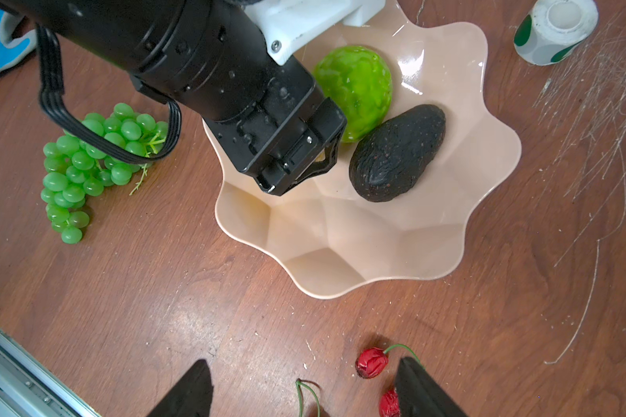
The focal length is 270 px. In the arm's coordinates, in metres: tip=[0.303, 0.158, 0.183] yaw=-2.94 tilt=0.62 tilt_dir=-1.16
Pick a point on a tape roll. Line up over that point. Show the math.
Tape roll: at (559, 22)
Going straight down, the gripper lands at: (327, 300)
Gap right in the image ≈ 0.220 m
Gap up in the image ≈ 0.243 m
Image right, in the arm's axes = (cos(yaw), sin(yaw)) = (cos(-2.94), sin(-2.94)) = (-0.980, -0.200)
Image up, in the arm's axes = (-sin(yaw), cos(yaw)) = (0.200, -0.980)
Move = gap right * image right + gap up * image up = 0.220 * (-0.980, -0.200) + 0.243 * (0.200, -0.980) = (-0.167, -0.282) m
Goal = tip + move = (0.303, 0.158) + (-0.167, -0.282) = (0.136, -0.124) m
Distance to move = sqrt((-0.167)^2 + (-0.282)^2) = 0.328 m
Lined up before the move (within 0.02 m)? 0.328 >= 0.02, so no
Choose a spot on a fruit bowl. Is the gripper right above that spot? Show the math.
Fruit bowl: at (341, 241)
Going straight down, the gripper lands at: (327, 300)
Gap right in the image ≈ 0.014 m
Gap up in the image ≈ 0.055 m
Image right, in the arm's axes = (cos(yaw), sin(yaw)) = (cos(-2.94), sin(-2.94)) = (-0.980, -0.200)
Image up, in the arm's axes = (-sin(yaw), cos(yaw)) = (0.200, -0.980)
Move = gap right * image right + gap up * image up = 0.014 * (-0.980, -0.200) + 0.055 * (0.200, -0.980) = (-0.003, -0.057) m
Goal = tip + move = (0.303, 0.158) + (-0.003, -0.057) = (0.300, 0.101) m
Distance to move = sqrt((-0.003)^2 + (-0.057)^2) = 0.057 m
Lined up (within 0.02 m)? 0.057 >= 0.02, so no
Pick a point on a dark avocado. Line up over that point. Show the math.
Dark avocado: at (394, 153)
Going straight down, the gripper lands at: (327, 300)
Gap right in the image ≈ 0.059 m
Gap up in the image ≈ 0.120 m
Image right, in the arm's axes = (cos(yaw), sin(yaw)) = (cos(-2.94), sin(-2.94)) = (-0.980, -0.200)
Image up, in the arm's axes = (-sin(yaw), cos(yaw)) = (0.200, -0.980)
Move = gap right * image right + gap up * image up = 0.059 * (-0.980, -0.200) + 0.120 * (0.200, -0.980) = (-0.034, -0.129) m
Goal = tip + move = (0.303, 0.158) + (-0.034, -0.129) = (0.269, 0.029) m
Distance to move = sqrt((-0.034)^2 + (-0.129)^2) = 0.133 m
Lined up before the move (within 0.02 m)? 0.133 >= 0.02, so no
